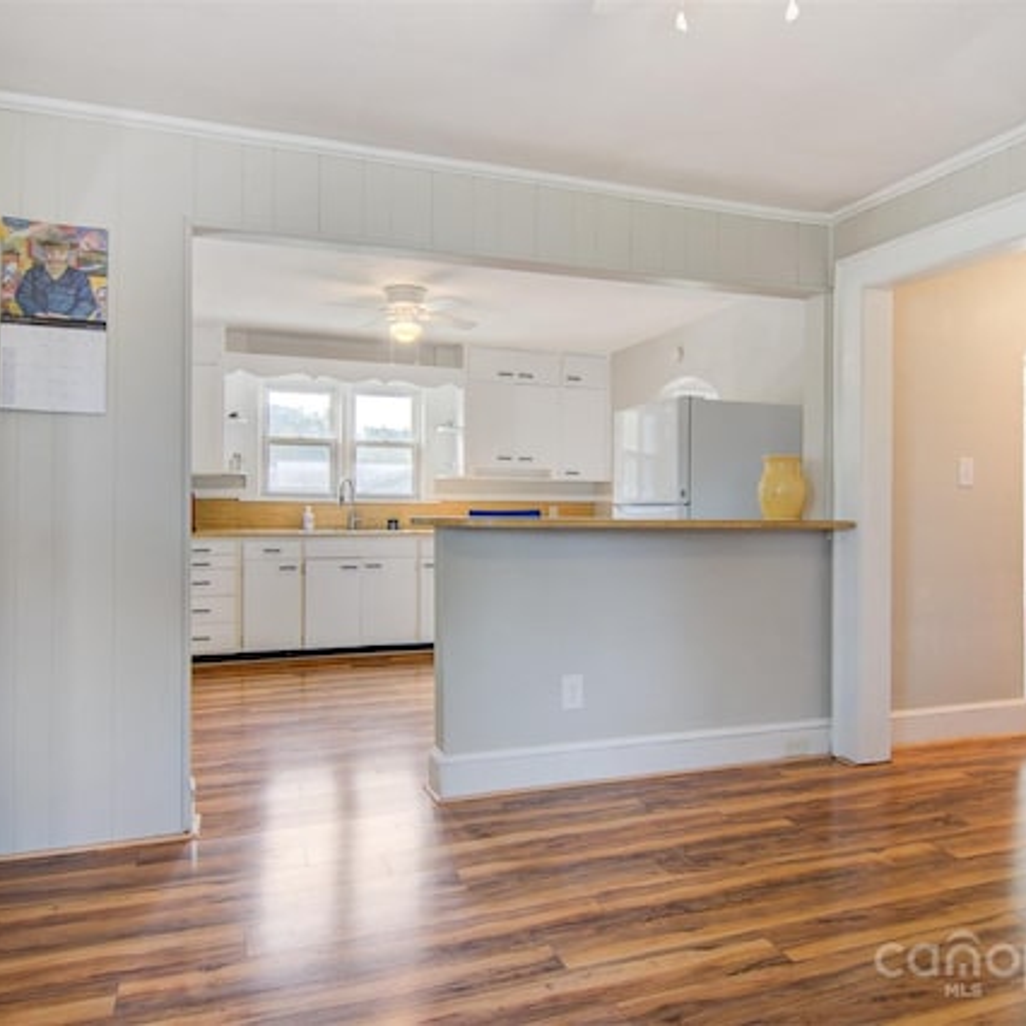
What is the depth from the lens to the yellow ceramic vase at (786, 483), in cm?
353.7
